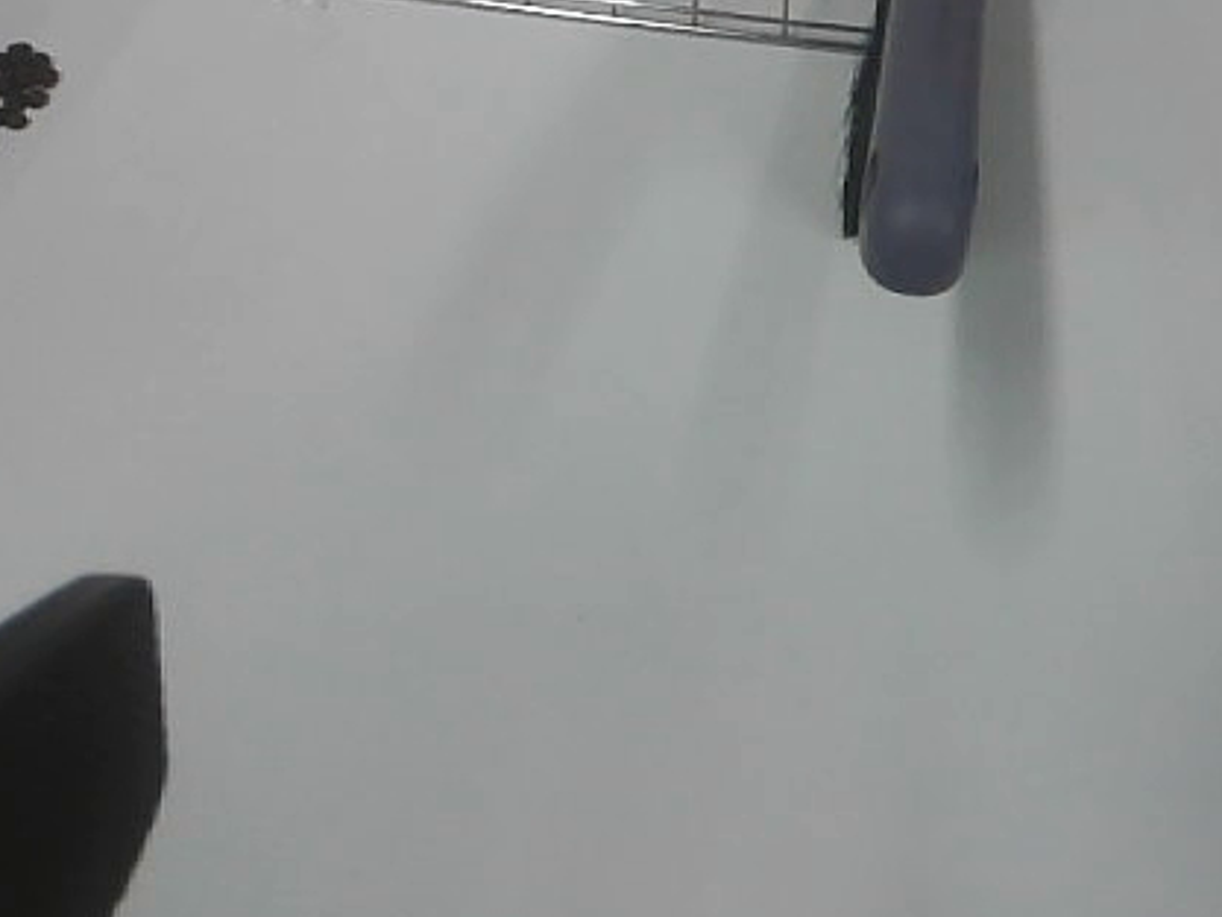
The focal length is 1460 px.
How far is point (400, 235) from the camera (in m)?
0.526
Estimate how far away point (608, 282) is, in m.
0.514
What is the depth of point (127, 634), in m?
0.111
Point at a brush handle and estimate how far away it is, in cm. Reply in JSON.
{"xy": [924, 147], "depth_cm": 35.6}
